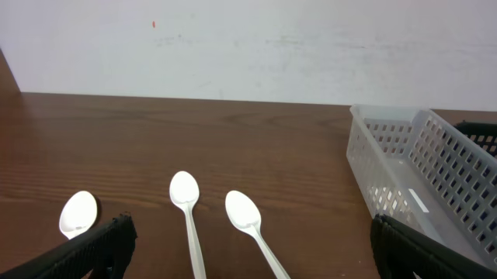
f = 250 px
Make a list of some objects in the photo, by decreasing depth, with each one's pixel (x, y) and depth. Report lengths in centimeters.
- white plastic basket: [411, 166]; 39.6 cm
- white plastic spoon: [184, 191]; 34.1 cm
- white plastic spoon: [243, 214]; 31.1 cm
- white plastic spoon: [79, 213]; 30.1 cm

